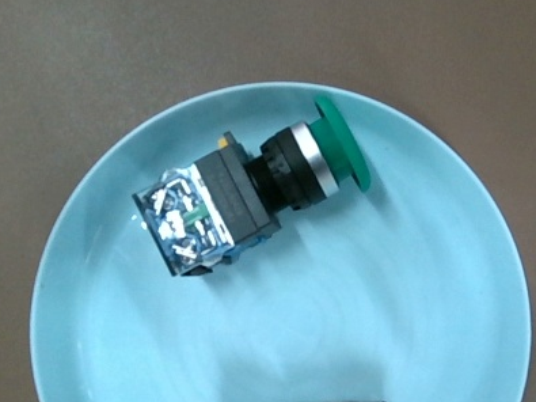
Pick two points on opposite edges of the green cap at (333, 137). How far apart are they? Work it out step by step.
True size: about 3.3 cm
Edge pixels: (316, 99), (355, 183)
Apparent size = sqrt((355 - 316)^2 + (183 - 99)^2) = 93 px
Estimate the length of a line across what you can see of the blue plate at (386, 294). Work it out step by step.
True size: about 18.4 cm
Edge pixels: (31, 330), (529, 330)
Apparent size = 529 - 31 = 498 px
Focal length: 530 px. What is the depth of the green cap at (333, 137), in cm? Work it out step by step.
Distance = focal length * true size / apparent size = 530 * 3.3 / 93 = 18.8 cm
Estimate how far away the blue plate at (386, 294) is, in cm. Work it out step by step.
Distance = focal length * true size / apparent size = 530 * 18.4 / 498 = 19.6 cm
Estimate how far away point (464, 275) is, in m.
0.21
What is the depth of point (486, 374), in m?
0.20
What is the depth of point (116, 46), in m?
0.21
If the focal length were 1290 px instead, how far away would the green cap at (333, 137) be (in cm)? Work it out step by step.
Distance = focal length * true size / apparent size = 1290 * 3.3 / 93 = 45.8 cm
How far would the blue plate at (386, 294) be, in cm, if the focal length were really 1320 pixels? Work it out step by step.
Distance = focal length * true size / apparent size = 1320 * 18.4 / 498 = 48.8 cm
